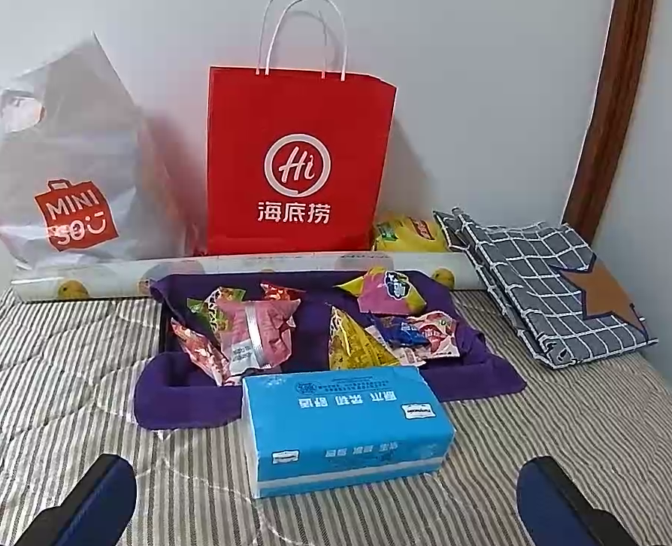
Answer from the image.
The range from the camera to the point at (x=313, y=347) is 49.2cm.
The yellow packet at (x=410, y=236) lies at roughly 70.2cm from the camera.
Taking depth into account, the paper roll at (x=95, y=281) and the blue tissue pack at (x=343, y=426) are 36.5cm apart.
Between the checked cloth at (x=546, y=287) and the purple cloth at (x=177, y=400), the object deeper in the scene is the checked cloth.
